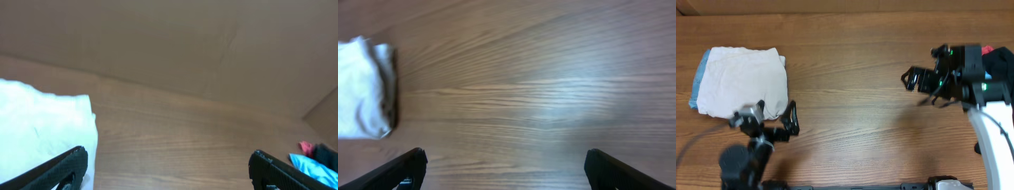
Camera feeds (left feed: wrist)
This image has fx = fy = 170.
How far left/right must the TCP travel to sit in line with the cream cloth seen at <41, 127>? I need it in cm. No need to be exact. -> 24 centimetres to the left or so.
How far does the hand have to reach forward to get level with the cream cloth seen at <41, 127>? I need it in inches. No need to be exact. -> Approximately 7 inches.
